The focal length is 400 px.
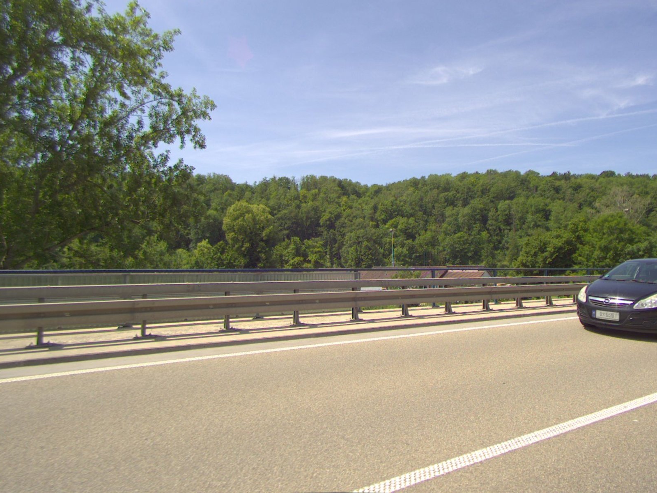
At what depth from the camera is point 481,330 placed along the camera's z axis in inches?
285

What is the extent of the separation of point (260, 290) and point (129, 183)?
1558cm

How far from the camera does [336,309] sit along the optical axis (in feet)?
29.4

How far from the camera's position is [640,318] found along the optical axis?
25.6ft

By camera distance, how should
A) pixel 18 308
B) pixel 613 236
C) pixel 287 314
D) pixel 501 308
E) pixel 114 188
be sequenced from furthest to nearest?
pixel 613 236
pixel 114 188
pixel 501 308
pixel 287 314
pixel 18 308

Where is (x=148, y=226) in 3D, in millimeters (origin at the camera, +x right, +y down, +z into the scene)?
(-9649, -994, 22085)

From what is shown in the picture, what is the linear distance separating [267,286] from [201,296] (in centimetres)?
201

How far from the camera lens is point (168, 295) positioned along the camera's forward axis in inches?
255

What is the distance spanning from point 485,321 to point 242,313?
4.97 metres

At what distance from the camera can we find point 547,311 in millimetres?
9698

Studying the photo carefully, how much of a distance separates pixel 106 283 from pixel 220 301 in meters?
1.71

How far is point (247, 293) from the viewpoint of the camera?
279 inches

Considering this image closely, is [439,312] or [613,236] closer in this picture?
[439,312]

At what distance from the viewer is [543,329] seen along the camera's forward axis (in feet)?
24.7

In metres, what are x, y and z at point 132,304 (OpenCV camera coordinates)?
(-2.98, 0.85, 6.28)

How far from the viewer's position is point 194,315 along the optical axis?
26.0 ft

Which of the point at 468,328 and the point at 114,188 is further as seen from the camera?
the point at 114,188

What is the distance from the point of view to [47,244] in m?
19.6

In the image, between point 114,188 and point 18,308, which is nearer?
point 18,308

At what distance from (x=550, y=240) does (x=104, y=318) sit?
74.8 meters

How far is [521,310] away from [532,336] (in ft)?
10.5

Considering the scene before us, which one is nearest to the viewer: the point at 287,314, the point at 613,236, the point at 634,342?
the point at 634,342

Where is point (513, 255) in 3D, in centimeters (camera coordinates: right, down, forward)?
(3586, 177, 7733)
